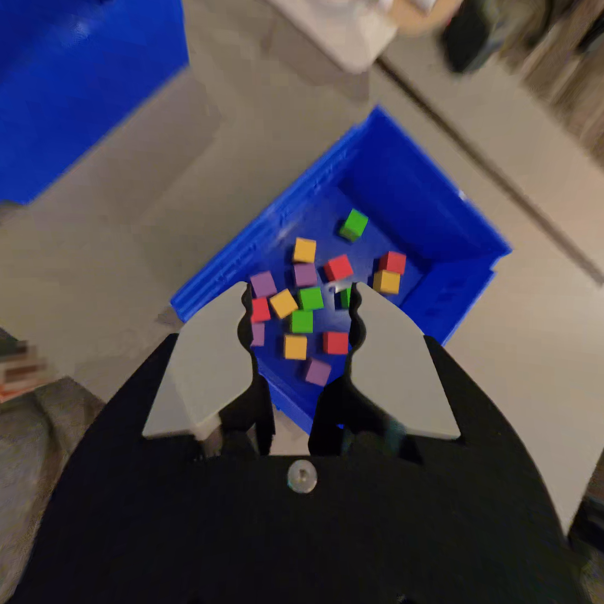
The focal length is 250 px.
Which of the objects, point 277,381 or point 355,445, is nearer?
point 355,445

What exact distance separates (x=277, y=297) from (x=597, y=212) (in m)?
0.579

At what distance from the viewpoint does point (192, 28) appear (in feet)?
1.090

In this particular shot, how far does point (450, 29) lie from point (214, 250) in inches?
19.29

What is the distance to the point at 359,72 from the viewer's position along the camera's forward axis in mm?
374

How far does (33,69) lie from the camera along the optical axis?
0.664 ft

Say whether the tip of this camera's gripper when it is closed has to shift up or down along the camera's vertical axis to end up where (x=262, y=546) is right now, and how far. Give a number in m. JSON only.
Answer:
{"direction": "down", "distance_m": 0.048}

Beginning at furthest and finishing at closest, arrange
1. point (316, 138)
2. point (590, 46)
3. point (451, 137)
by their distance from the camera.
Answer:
1. point (590, 46)
2. point (451, 137)
3. point (316, 138)

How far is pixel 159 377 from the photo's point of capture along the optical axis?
0.075 meters

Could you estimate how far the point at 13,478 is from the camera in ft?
0.995

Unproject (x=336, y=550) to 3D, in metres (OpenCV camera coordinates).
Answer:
(0.006, 0.040, 0.041)

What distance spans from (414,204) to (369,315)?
27.0 centimetres

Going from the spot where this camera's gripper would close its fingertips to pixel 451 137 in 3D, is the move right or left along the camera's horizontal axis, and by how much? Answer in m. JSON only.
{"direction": "right", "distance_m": 0.234}

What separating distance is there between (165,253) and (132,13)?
0.219m

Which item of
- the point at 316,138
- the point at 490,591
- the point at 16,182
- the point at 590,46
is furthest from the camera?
the point at 590,46

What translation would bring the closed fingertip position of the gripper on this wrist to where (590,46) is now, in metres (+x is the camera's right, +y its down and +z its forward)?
(1.636, -1.442, 1.295)

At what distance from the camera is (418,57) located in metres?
0.395

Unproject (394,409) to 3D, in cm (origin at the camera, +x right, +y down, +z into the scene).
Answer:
(2.5, 2.8, 6.7)

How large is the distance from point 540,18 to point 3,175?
2480 mm

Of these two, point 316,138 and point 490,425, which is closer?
point 490,425

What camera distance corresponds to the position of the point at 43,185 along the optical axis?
0.282m

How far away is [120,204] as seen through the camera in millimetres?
301

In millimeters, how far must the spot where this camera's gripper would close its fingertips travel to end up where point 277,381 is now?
203

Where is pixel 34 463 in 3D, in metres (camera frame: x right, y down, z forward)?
(-0.344, 0.208, 0.326)

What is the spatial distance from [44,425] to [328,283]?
0.435 meters

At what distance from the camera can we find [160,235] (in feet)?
1.007

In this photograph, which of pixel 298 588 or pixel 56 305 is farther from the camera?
pixel 56 305
